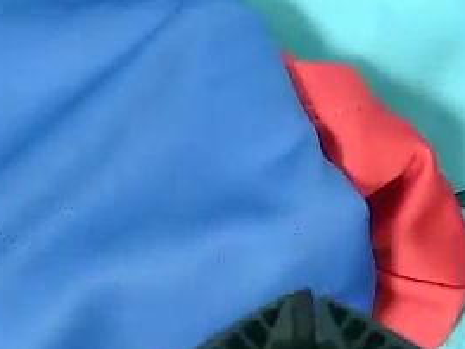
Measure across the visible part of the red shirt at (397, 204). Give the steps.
Actual size ≈ 8.0 cm
Opposite edges: (349, 68), (445, 340)
Size in pixels = √((445 − 349)² + (340 − 68)²) = 288 px
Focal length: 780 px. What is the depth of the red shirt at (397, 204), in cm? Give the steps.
Depth = focal length × actual size / size in pixels = 780 × 8.0 / 288 = 21.7 cm
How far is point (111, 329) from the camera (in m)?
0.19
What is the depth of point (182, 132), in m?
0.20
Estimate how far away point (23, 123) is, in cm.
20.3
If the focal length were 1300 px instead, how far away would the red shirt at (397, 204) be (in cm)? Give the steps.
Depth = focal length × actual size / size in pixels = 1300 × 8.0 / 288 = 36.1 cm
